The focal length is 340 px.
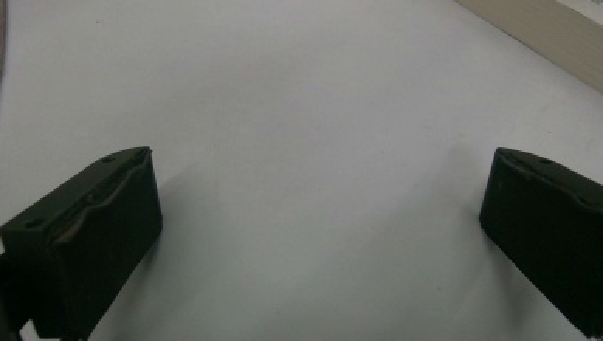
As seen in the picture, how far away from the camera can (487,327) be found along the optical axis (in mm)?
86

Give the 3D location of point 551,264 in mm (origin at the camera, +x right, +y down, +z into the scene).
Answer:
(49, 18, 66)

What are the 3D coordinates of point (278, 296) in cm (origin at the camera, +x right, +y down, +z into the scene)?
(-0.6, 3.3, 8.8)

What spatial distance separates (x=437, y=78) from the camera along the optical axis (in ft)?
0.380

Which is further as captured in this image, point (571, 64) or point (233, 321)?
point (571, 64)

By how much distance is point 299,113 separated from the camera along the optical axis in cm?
10.9

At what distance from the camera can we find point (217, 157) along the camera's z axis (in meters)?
0.102

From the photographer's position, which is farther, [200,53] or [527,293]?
[200,53]

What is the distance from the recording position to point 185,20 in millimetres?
122

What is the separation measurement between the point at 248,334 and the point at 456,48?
11.6 centimetres

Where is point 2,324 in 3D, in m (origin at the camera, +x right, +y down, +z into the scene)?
(-0.043, 0.022, 0.048)

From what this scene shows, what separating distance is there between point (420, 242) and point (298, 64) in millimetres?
70

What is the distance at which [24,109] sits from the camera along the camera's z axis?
0.349 feet

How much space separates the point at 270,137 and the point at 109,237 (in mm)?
54

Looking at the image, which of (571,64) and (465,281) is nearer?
(465,281)

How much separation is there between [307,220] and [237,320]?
0.031 m

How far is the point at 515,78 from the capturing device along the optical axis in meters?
0.117

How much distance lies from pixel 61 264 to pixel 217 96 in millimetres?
69

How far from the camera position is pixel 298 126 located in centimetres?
10.7

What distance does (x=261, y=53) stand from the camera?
0.386ft

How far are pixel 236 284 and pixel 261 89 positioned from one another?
6.2 cm
